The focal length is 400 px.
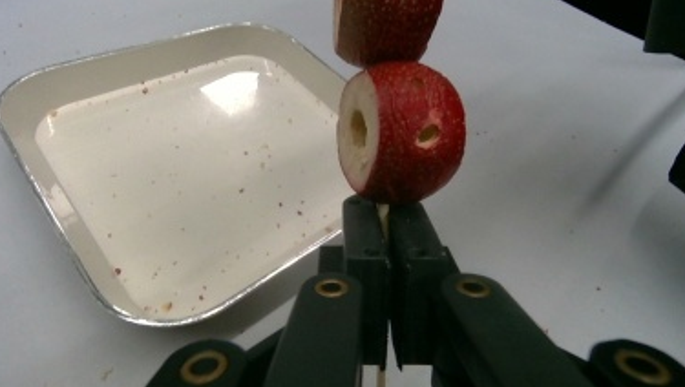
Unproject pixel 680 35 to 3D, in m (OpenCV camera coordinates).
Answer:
(0.120, -0.056, 0.143)

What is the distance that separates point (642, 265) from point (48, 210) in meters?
0.26

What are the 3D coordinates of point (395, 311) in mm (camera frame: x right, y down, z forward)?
(11, 24, 80)

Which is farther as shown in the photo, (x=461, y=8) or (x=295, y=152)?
(x=461, y=8)

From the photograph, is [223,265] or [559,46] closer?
[223,265]

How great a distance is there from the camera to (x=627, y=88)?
0.32 metres

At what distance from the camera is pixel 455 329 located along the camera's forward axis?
63 millimetres

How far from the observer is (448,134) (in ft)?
0.27

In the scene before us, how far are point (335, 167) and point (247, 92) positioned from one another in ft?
0.23

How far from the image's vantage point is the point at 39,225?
153mm

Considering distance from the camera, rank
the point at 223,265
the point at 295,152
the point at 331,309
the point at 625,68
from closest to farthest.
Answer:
the point at 331,309
the point at 223,265
the point at 295,152
the point at 625,68

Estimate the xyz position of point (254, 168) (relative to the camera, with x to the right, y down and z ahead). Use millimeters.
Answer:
(-41, -12, 187)

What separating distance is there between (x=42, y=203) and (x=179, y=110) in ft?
0.27

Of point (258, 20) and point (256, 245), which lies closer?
point (256, 245)

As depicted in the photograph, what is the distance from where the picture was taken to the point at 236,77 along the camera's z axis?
23.0cm

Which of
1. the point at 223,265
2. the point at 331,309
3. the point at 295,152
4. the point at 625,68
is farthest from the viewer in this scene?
the point at 625,68

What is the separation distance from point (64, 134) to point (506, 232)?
215 mm

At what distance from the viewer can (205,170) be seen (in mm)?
182

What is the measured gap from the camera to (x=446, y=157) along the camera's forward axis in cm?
8.4

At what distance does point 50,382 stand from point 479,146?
0.734 feet

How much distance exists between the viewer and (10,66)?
0.680 ft

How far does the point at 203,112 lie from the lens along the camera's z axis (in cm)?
20.6
